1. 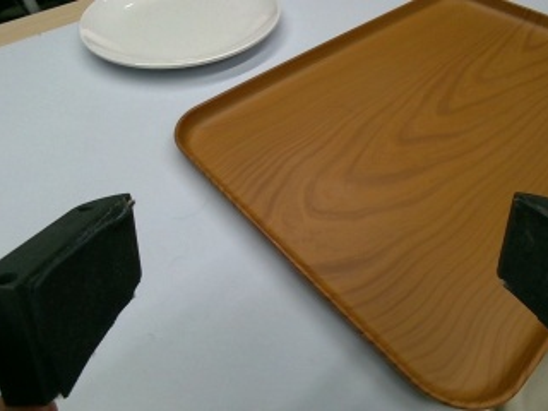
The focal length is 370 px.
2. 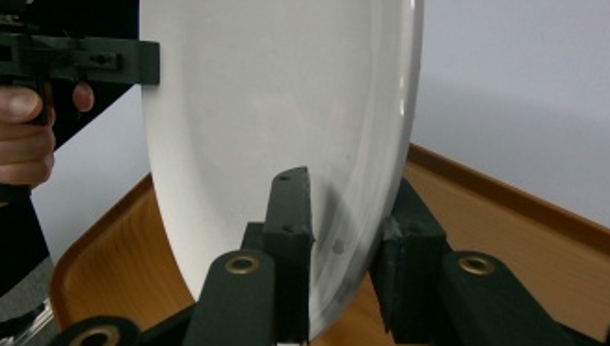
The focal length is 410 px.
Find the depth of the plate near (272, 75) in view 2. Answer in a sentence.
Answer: The plate near (272, 75) in view 2 sits about 15.1 centimetres away.
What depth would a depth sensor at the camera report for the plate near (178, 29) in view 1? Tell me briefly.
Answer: Looks like 38.0 centimetres.
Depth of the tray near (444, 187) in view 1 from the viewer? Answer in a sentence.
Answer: I'd estimate 24.3 centimetres.
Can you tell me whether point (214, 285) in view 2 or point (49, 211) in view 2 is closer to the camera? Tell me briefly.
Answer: Going with point (214, 285) in view 2.
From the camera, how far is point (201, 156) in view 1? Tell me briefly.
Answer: Looks like 27.1 centimetres.
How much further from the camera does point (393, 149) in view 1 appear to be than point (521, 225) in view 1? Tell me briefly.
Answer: Roughly 18.3 centimetres farther from the camera.
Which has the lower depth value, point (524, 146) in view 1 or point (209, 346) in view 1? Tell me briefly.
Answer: Point (209, 346) in view 1.
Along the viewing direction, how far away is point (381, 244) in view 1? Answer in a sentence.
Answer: It's about 22.0 centimetres away.
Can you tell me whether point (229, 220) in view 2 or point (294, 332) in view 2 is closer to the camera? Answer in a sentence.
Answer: Point (294, 332) in view 2 is the nearer one.
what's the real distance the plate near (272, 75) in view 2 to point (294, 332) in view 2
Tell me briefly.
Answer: 10.0 centimetres or so.
